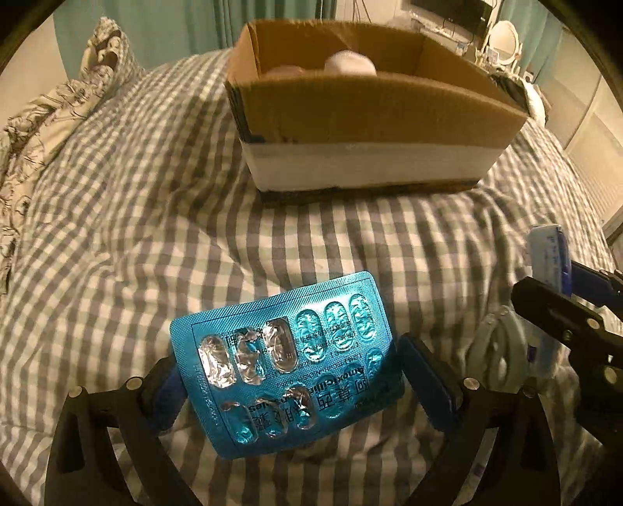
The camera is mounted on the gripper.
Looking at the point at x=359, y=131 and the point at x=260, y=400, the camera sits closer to the point at x=260, y=400.
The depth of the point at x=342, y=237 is 169 millimeters.
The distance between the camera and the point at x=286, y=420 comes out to 85 millimeters.
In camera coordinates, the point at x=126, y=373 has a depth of 114 millimeters.
